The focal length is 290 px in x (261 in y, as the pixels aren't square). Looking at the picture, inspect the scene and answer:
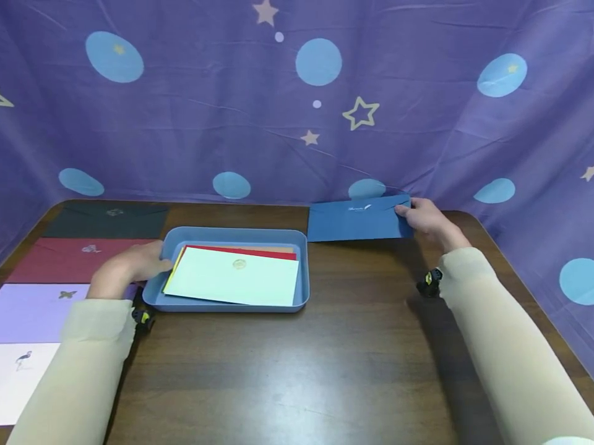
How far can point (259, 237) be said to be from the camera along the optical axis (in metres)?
0.599

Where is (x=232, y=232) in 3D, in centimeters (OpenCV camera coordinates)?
(-12.9, 2.2, 59.1)

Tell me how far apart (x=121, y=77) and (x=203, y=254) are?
342 mm

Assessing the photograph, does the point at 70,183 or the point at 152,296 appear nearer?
the point at 152,296

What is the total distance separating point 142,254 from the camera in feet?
1.467

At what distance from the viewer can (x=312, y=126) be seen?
1.801ft

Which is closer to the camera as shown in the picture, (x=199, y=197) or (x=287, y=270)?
(x=287, y=270)

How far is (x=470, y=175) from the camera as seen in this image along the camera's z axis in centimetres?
65.2

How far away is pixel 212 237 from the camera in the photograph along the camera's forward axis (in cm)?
58.5

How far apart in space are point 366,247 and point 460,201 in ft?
0.943

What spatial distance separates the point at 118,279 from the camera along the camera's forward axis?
0.401m

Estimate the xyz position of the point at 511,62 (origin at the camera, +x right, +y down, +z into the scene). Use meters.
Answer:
(0.357, -0.296, 0.484)

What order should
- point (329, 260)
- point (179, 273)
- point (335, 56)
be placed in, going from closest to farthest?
point (335, 56), point (179, 273), point (329, 260)

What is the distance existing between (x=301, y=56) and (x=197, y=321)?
497 millimetres

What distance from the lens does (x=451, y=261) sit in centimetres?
43.7

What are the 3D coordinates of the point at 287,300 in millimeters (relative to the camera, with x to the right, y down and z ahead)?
(-16, 152, 513)

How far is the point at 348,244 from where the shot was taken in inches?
25.24

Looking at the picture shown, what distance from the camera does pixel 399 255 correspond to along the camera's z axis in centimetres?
63.3

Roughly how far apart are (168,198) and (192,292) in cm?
29.4

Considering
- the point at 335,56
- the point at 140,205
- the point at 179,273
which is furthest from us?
the point at 140,205

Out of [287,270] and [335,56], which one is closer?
[335,56]

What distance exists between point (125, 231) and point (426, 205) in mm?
613

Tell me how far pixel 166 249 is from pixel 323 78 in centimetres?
42.9
